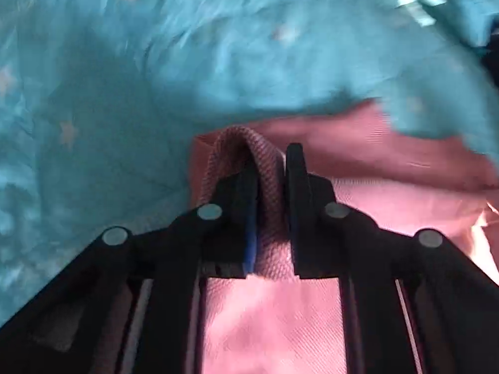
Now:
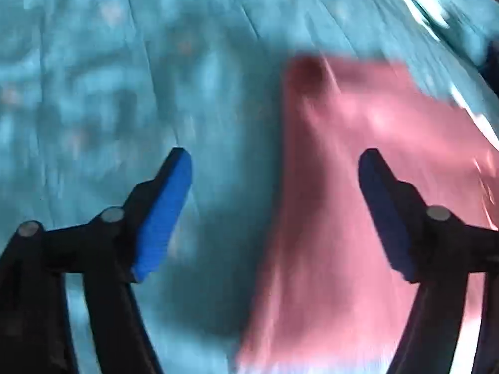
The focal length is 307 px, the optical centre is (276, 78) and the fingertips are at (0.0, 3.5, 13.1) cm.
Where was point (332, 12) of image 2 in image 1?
[275, 33]
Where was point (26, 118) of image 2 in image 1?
out of view
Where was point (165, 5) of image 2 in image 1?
[49, 64]
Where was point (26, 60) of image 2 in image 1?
out of view
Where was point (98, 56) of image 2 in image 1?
out of view
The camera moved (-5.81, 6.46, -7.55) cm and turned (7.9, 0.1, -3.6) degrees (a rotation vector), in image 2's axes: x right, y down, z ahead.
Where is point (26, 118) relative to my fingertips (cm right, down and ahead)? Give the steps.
In image 1: out of view, so can't triangulate
Depth by eye ≈ 15.8 cm
Right of the camera ≈ -17.2 cm
Down from the camera ≈ 2.7 cm
Offset = (right, down, depth) − fingertips = (-17.2, 2.7, 15.8) − (0.0, 3.5, 13.1) = (-17.2, -0.8, 2.7) cm
Would the fingertips close on that exact spot? no
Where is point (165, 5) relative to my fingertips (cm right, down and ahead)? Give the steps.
In image 1: (49, 64)
Lens distortion: too large to triangulate
Depth by eye ≈ 24.4 cm
Right of the camera ≈ -9.4 cm
Down from the camera ≈ -6.3 cm
Offset = (right, down, depth) − fingertips = (-9.4, -6.3, 24.4) − (0.0, 3.5, 13.1) = (-9.4, -9.8, 11.3) cm
Would the fingertips close on that exact spot? no
